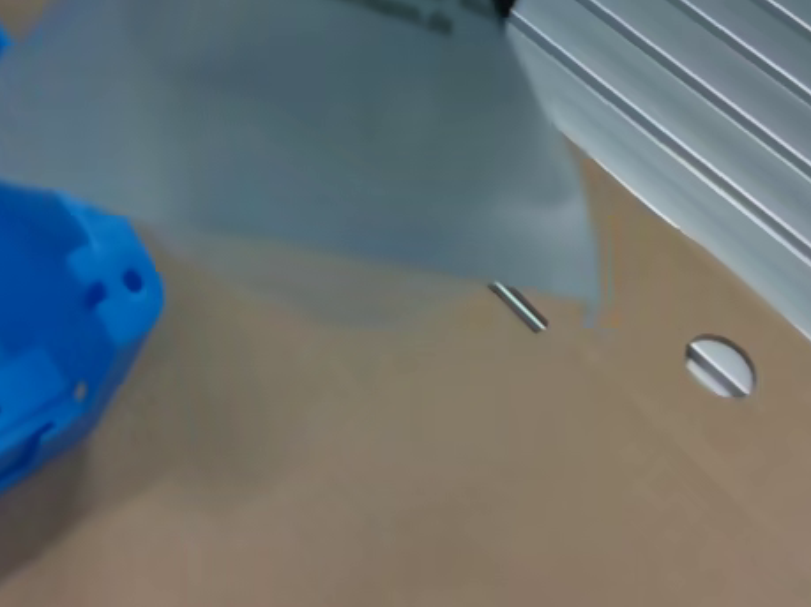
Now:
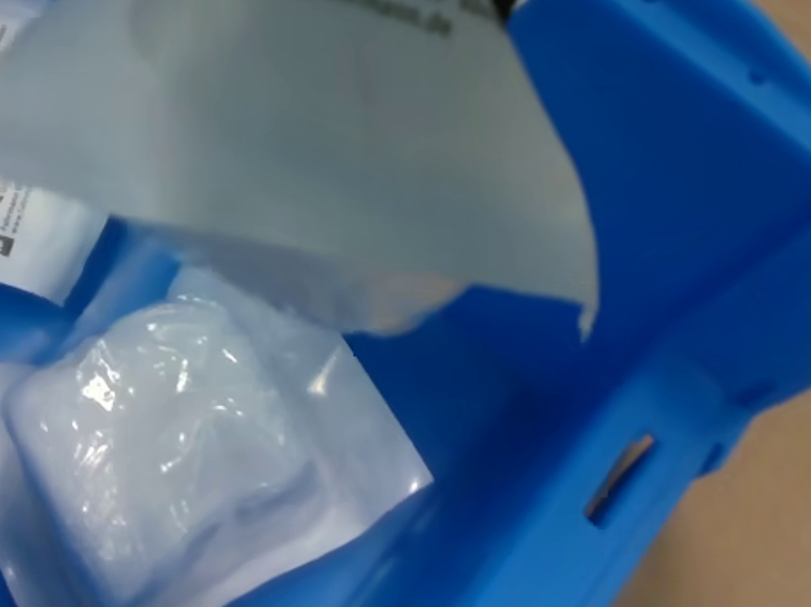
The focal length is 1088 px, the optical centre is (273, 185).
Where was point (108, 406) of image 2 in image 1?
out of view
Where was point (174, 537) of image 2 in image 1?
out of view
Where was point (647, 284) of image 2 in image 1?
[50, 302]
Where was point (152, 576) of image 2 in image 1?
out of view
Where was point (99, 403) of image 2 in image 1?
out of view
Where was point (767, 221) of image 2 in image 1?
[77, 264]
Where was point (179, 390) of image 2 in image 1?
out of view
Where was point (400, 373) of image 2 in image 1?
out of view
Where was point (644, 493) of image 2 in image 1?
out of view
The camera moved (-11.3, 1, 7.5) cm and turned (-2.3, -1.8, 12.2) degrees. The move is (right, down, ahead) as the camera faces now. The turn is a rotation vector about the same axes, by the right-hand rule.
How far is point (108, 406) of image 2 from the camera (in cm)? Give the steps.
In image 1: out of view, so can't triangulate
Depth: about 20.8 cm
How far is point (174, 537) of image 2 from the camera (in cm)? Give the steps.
In image 1: out of view, so can't triangulate
Depth: about 19.9 cm
